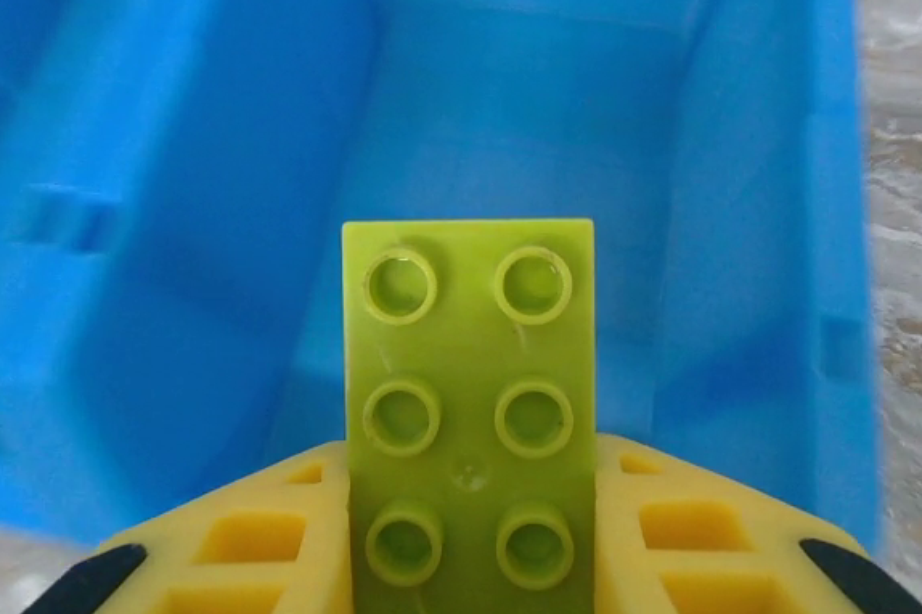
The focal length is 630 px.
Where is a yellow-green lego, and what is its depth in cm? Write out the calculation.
Position in the image: (471, 314)
Endpoints: (347, 422), (592, 419)
Size in pixels = sqrt((592 - 347)^2 + (422 - 419)^2) = 245 px
Actual size ≈ 2.9 cm
Depth = focal length * actual size / size in pixels = 630 * 2.9 / 245 = 7.5 cm
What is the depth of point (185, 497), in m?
0.163
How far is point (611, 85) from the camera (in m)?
0.254
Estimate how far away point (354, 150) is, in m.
0.248
